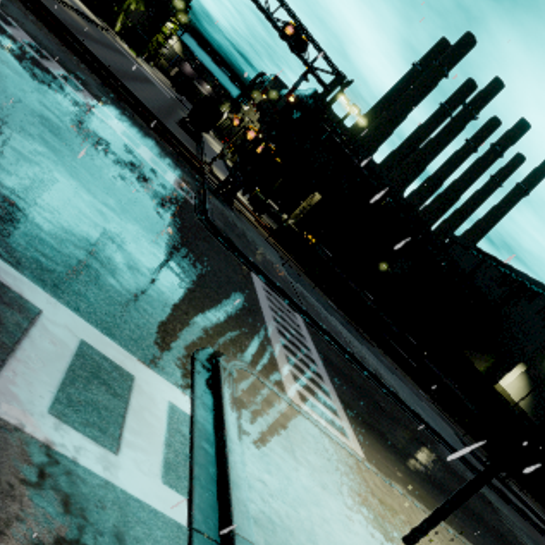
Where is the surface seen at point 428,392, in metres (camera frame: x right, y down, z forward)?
(11.35, 8.78, 38.03)

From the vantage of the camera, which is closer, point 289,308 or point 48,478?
point 48,478

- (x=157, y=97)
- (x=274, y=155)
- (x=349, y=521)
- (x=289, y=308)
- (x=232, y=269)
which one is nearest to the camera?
(x=349, y=521)

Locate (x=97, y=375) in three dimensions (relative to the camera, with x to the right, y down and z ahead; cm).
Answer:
(-214, 132, 690)

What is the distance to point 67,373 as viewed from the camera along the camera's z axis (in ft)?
21.2

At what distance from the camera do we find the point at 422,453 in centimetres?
1998

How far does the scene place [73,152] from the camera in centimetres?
1501

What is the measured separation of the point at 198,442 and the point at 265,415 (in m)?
2.36

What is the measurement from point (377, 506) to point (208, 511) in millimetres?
5189

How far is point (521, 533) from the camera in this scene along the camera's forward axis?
23901mm

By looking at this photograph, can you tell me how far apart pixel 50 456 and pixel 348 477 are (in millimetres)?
6528

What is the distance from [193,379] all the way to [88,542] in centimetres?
442

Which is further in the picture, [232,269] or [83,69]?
[83,69]

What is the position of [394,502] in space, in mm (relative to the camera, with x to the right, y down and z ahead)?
(2642, 5007, 11087)

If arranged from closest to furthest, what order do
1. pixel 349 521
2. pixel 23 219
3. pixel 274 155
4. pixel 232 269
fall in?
pixel 349 521
pixel 23 219
pixel 232 269
pixel 274 155

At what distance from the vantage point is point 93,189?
13.7 meters

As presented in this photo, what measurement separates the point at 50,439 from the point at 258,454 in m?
3.37

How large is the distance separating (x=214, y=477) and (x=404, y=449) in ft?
42.0

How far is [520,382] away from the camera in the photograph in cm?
5302

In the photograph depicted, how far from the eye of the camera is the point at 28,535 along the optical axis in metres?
4.17

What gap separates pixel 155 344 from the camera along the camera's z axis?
905 cm

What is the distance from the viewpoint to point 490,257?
67.9 metres

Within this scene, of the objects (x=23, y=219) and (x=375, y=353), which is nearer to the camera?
(x=23, y=219)
